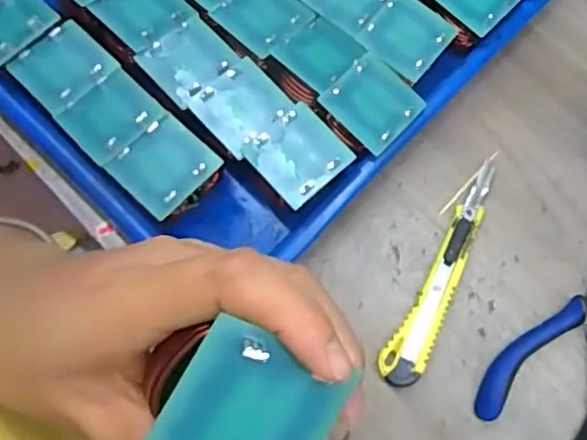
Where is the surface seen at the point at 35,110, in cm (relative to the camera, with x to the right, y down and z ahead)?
(-14.3, -6.6, 38.8)

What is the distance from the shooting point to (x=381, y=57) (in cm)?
35.1

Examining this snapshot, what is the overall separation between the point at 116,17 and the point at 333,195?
170mm

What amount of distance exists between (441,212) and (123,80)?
20.3 cm

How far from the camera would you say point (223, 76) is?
14.30 inches

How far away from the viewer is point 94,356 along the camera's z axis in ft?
0.627

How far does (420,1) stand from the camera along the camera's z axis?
0.359 meters

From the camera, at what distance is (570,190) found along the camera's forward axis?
0.360 meters

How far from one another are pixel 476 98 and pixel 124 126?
21.5 centimetres

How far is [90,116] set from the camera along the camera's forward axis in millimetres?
375

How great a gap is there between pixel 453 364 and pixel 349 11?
0.220 meters

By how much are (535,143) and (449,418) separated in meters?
0.175

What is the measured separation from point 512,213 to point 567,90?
98mm

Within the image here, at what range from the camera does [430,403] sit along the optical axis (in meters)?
0.348

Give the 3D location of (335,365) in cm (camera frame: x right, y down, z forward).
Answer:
(1.2, 3.8, 16.7)

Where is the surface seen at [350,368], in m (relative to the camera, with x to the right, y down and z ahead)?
(0.017, 0.039, 0.170)

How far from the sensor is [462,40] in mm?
366

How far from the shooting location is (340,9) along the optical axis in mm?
370
